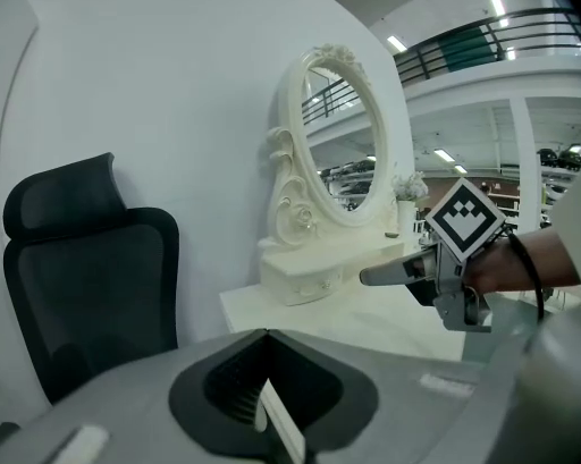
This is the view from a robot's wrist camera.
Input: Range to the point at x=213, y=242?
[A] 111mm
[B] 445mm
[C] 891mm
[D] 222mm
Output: B
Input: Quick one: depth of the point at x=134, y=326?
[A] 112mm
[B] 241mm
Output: B
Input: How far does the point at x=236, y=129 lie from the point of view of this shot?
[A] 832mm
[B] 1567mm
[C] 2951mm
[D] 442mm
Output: D
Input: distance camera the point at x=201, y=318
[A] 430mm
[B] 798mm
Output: A
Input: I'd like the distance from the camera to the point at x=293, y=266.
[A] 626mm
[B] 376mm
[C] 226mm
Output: B
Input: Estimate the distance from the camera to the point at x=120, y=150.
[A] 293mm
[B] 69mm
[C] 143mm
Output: A
